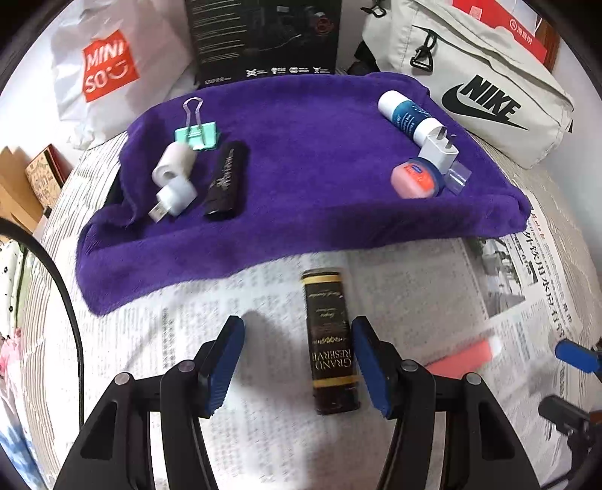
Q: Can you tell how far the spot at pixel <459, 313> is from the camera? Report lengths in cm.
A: about 12.5 centimetres
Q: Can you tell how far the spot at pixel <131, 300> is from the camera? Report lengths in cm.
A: about 12.8 centimetres
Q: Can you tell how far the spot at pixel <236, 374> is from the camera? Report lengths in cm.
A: about 11.2 centimetres
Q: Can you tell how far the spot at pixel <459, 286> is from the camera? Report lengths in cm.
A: about 13.3 centimetres
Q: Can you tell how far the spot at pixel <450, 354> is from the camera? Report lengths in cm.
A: about 11.3 centimetres
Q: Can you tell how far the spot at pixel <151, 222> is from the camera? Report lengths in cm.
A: about 14.9 centimetres
